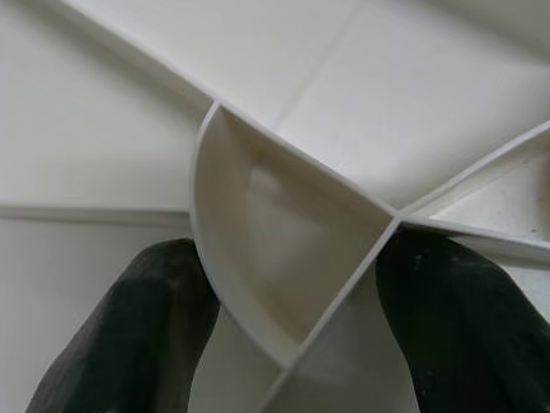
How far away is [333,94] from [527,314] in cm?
7.4

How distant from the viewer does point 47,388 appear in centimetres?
6.2

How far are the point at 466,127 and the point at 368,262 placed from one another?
0.045m

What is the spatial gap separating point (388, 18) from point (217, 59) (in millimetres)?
43

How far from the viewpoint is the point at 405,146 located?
0.119m

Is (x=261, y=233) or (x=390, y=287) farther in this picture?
(x=261, y=233)

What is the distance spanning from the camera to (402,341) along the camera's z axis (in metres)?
0.085

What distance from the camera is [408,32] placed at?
0.126 meters

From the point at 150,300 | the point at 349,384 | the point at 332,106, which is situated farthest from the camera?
the point at 332,106

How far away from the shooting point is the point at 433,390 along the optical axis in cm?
7.5

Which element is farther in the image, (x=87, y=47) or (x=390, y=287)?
(x=87, y=47)

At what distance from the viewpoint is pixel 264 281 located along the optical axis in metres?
0.110

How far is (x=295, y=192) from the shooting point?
120 mm

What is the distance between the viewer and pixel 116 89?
139 millimetres

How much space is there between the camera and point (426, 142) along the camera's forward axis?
11.8cm

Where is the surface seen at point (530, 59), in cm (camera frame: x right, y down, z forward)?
(5.7, -3.3, 11.7)

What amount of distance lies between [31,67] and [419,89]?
0.108 m

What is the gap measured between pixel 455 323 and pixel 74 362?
5.0cm

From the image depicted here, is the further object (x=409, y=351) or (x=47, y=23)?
(x=47, y=23)

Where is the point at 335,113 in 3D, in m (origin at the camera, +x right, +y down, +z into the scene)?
(0.014, -0.022, 0.124)

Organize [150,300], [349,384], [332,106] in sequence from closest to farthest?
[150,300] → [349,384] → [332,106]

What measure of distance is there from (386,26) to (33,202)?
4.04 inches

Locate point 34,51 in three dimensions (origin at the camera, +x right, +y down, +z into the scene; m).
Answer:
(-0.070, -0.045, 0.147)
